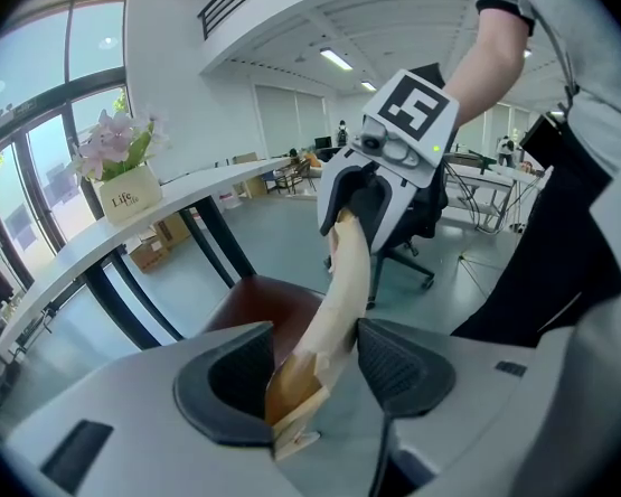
Looking at point (246, 184) and point (408, 170), what sits nearer the lens is point (408, 170).
From the viewpoint of this photo, point (204, 225) is 2.0 m away.
The camera is separated from point (318, 101) by 4.4 m.
In the real scene, point (299, 176) and point (204, 225) are separated by 2.5 m, point to point.
Along the camera's viewing axis, point (299, 176) is 3.7 m out.
